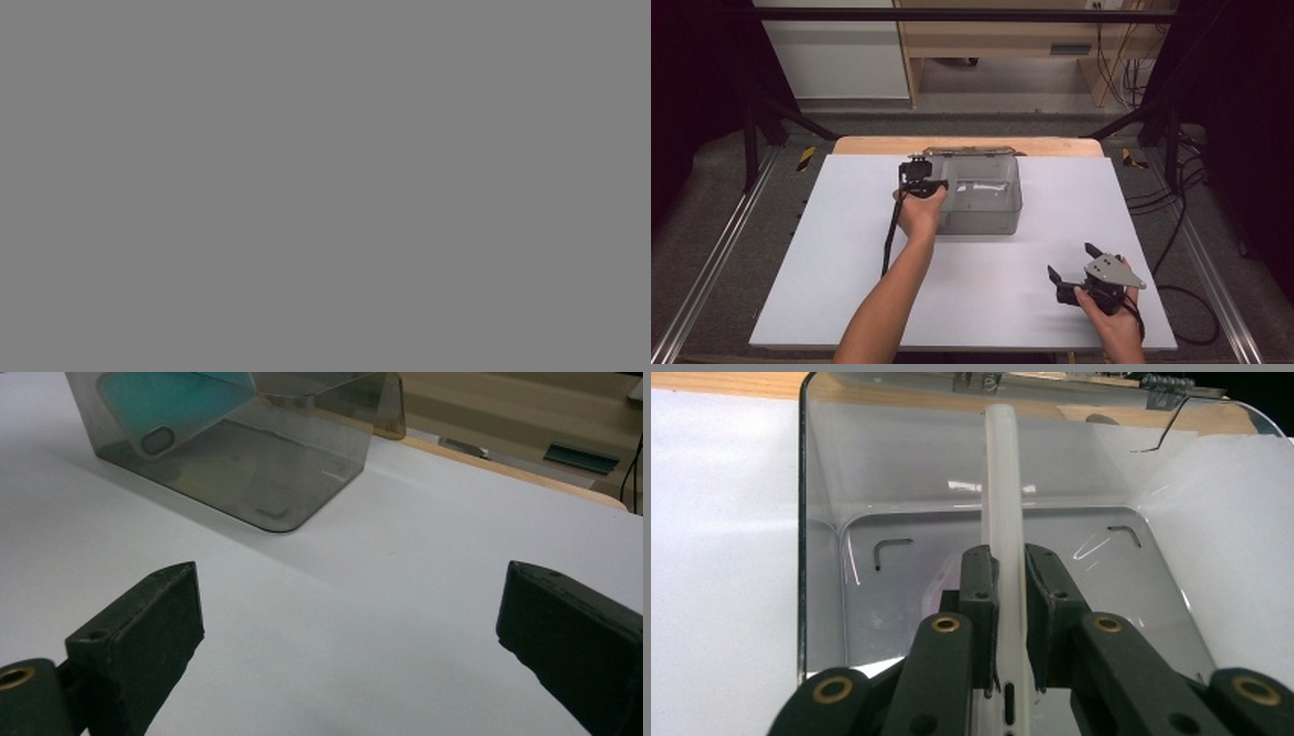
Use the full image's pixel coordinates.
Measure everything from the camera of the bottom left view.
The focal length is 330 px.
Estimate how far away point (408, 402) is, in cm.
134.7
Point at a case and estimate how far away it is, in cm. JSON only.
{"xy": [175, 401], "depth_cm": 21.9}
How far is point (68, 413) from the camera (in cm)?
37.4
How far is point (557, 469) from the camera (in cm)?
120.0
